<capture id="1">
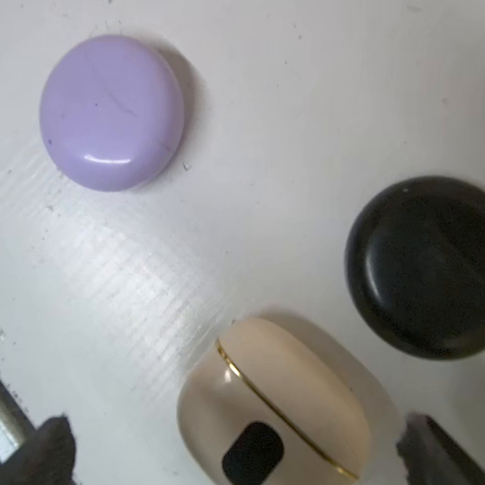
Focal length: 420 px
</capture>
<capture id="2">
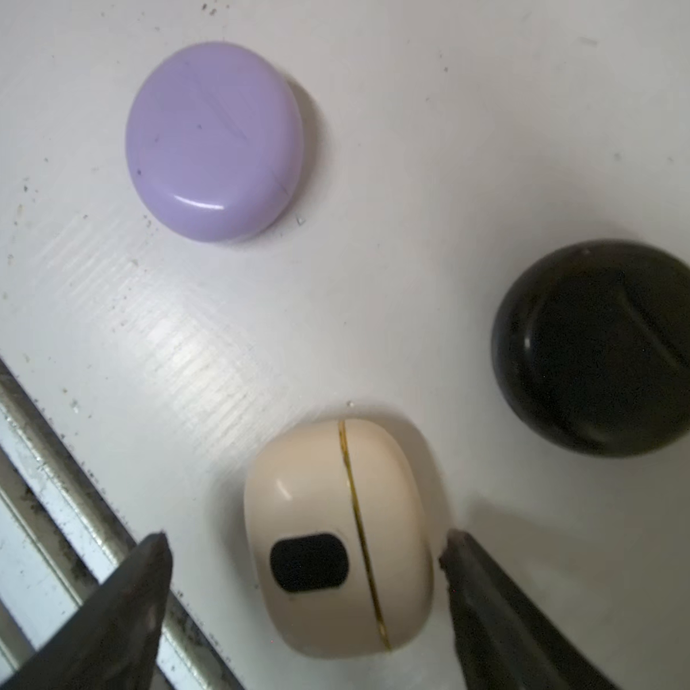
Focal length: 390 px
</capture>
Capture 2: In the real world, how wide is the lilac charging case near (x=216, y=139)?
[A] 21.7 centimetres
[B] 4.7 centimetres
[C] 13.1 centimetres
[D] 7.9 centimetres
B
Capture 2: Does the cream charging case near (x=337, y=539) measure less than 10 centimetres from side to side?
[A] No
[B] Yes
B
